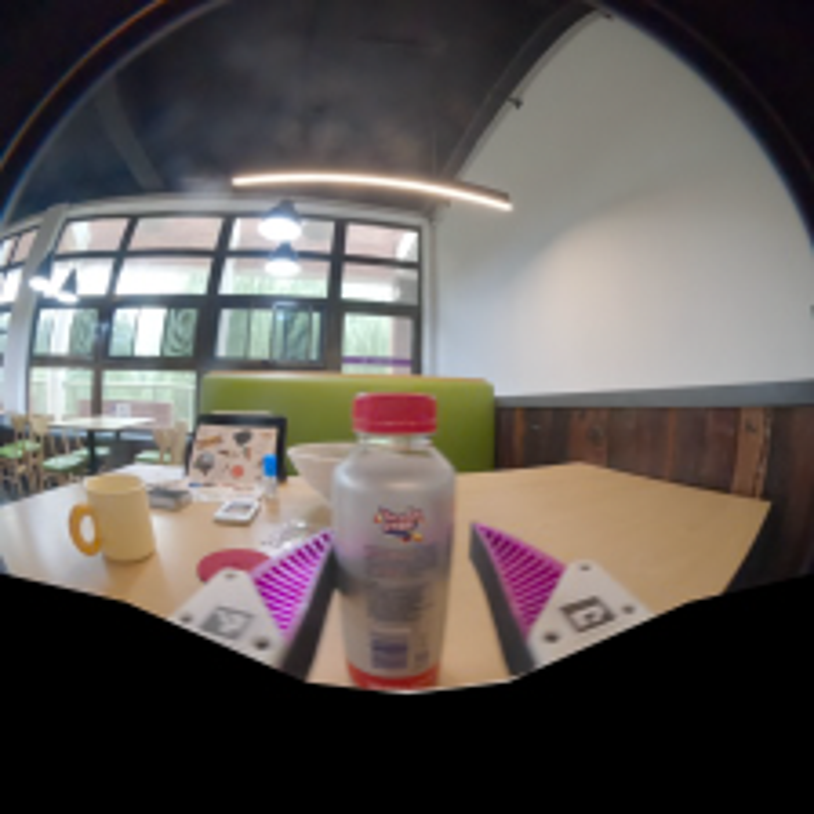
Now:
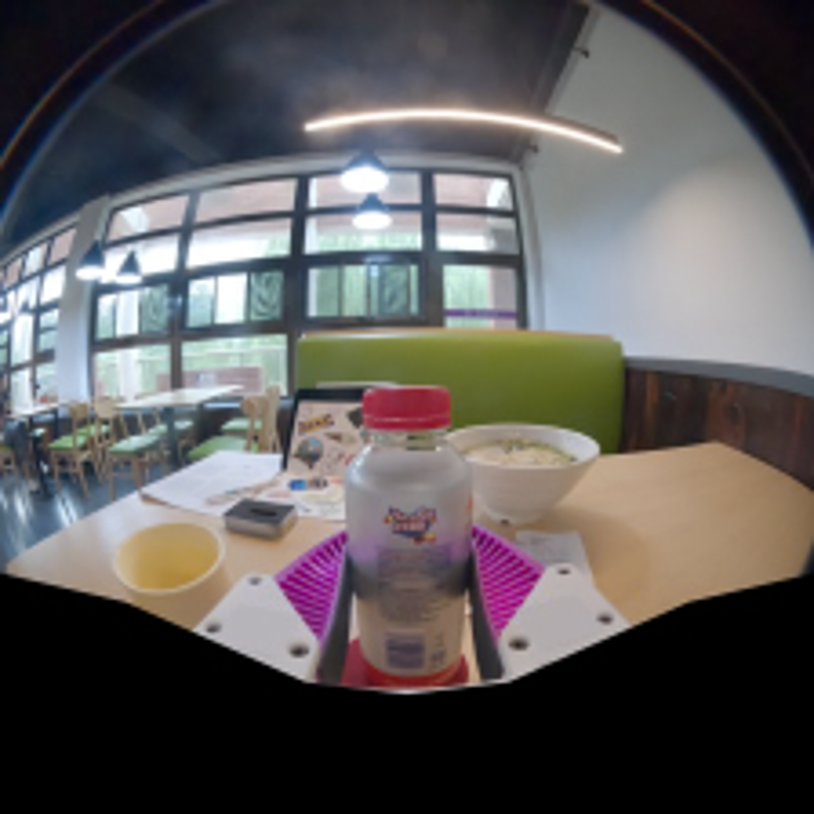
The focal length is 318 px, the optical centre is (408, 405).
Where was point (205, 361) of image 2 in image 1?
[121, 392]
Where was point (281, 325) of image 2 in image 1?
[192, 362]
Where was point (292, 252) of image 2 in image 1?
[209, 291]
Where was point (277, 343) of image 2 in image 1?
[187, 380]
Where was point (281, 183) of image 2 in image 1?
[209, 220]
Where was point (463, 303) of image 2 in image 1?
[362, 350]
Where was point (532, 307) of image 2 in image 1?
[426, 355]
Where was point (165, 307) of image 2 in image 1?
[92, 331]
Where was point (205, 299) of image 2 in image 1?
[126, 329]
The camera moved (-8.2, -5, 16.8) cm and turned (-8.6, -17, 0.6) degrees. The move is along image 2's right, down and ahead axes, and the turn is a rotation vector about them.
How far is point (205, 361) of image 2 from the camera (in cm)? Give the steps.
In image 1: (121, 392)
Lens distortion: too large to triangulate
Depth ≈ 280.1 cm
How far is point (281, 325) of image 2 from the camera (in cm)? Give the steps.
In image 1: (192, 362)
Lens distortion: too large to triangulate
Depth ≈ 283.3 cm
